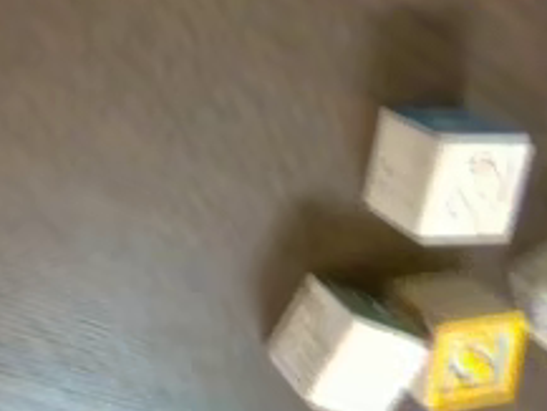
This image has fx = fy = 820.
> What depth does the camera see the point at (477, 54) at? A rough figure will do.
27 cm.
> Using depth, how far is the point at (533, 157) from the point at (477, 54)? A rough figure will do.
~4 cm
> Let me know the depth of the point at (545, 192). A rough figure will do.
Looks like 30 cm.
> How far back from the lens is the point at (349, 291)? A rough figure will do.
Around 27 cm.
